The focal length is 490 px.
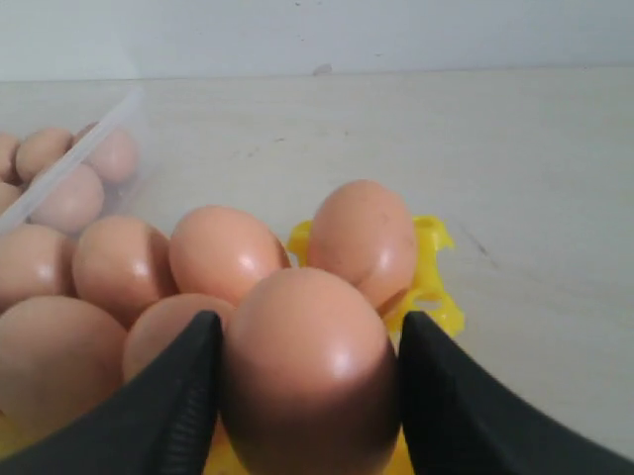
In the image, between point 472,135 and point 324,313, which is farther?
point 472,135

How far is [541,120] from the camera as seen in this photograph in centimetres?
32.9

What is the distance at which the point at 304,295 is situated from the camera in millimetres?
101

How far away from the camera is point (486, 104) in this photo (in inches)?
14.25

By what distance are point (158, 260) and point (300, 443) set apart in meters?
0.12

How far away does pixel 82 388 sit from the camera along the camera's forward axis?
5.99 inches

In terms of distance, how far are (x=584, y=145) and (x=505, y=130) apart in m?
0.05

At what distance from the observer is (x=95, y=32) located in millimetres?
564

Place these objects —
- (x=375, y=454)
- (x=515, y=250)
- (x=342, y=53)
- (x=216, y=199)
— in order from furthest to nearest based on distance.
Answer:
(x=342, y=53)
(x=216, y=199)
(x=515, y=250)
(x=375, y=454)

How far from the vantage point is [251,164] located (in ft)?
1.19

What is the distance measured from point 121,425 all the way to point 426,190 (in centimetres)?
24.6

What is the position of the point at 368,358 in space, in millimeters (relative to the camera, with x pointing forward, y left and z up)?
(98, -10, -28)

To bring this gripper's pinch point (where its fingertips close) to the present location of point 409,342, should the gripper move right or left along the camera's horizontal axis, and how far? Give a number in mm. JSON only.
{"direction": "right", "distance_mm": 21}

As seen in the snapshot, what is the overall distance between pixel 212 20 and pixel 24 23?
0.925 ft

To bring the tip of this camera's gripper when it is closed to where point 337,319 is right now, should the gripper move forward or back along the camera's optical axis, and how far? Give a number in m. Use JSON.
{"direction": "back", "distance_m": 0.022}

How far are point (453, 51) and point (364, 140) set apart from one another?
12.9 cm

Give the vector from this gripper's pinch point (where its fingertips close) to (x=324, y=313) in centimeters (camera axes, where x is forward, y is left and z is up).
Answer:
(-2.2, -0.2, 1.2)

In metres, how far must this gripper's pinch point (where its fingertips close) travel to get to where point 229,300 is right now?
0.06

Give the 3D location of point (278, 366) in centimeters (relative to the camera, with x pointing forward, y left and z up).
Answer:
(9.3, 0.7, -2.9)

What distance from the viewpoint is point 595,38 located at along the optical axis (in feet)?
1.20

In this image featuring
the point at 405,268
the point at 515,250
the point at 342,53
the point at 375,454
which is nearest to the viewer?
the point at 375,454

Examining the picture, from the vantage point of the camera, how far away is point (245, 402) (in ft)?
0.32

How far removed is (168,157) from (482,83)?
0.846ft

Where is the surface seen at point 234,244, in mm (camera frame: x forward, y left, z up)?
(177, 29, -10)

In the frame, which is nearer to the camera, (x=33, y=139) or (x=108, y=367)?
(x=108, y=367)

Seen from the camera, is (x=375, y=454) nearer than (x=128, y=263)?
Yes

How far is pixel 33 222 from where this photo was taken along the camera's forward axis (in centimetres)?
26.0
